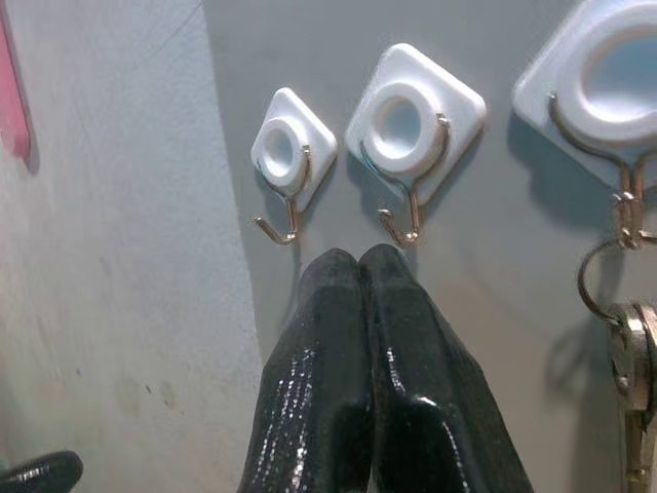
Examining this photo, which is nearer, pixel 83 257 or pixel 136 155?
pixel 136 155

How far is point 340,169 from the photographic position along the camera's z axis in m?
0.158

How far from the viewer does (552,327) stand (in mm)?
114

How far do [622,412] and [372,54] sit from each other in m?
0.124

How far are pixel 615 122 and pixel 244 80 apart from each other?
0.486ft

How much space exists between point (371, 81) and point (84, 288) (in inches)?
16.52

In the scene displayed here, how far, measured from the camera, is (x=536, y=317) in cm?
11.7

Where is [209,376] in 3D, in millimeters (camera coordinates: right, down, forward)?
(-78, 88, 273)

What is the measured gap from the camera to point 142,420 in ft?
1.269

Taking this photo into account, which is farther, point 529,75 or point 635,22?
point 529,75

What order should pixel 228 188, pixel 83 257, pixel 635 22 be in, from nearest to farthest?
pixel 635 22, pixel 228 188, pixel 83 257

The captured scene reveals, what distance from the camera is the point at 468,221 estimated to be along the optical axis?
0.127m

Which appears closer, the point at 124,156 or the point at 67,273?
the point at 124,156

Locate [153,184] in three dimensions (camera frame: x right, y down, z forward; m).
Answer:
(-0.119, -0.039, 0.282)

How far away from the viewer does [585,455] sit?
4.47 inches

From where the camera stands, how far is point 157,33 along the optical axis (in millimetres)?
237

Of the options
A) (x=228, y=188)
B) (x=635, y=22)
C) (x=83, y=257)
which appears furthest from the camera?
(x=83, y=257)

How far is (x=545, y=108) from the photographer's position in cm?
10.2

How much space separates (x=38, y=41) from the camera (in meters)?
0.373

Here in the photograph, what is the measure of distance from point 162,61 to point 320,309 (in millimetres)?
227

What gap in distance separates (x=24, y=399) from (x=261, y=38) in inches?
36.92

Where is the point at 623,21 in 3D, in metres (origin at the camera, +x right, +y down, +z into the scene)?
(0.060, -0.045, 0.084)

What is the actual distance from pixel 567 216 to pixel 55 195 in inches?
18.97
